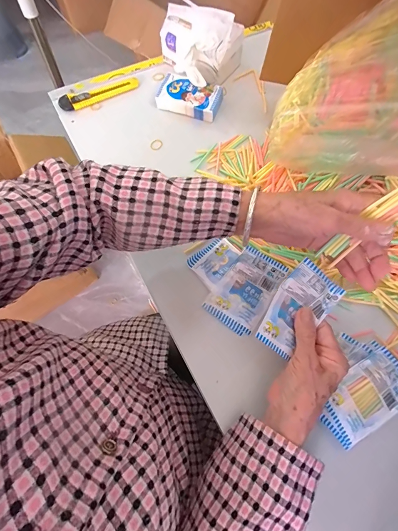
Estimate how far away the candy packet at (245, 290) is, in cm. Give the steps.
Opposite edges: (270, 257), (223, 324)
Actual size across the line of sight: about 10.9 cm
Size in pixels = sqrt((270 - 223)^2 + (324 - 257)^2) = 82 px
Focal length: about 300 px
Distance from the camera = focal length * actual size / size in pixels = 300 * 10.9 / 82 = 39.9 cm
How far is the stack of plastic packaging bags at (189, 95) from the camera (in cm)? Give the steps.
Opposite edges: (158, 89), (220, 106)
Actual size across the line of sight: about 11.6 cm
Size in pixels = sqrt((220 - 158)^2 + (106 - 89)^2) = 64 px
Distance from the camera = focal length * actual size / size in pixels = 300 * 11.6 / 64 = 54.4 cm
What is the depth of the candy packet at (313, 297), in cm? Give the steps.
Opposite edges: (325, 275), (265, 345)
Actual size across the line of sight: about 9.9 cm
Size in pixels = sqrt((325 - 265)^2 + (345 - 275)^2) = 92 px
Distance from the camera = focal length * actual size / size in pixels = 300 * 9.9 / 92 = 32.3 cm
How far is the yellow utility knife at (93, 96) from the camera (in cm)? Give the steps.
Opposite edges: (58, 105), (138, 84)
Actual size across the line of sight: about 15.3 cm
Size in pixels = sqrt((138 - 58)^2 + (105 - 84)^2) = 83 px
Distance from the camera = focal length * actual size / size in pixels = 300 * 15.3 / 83 = 55.3 cm
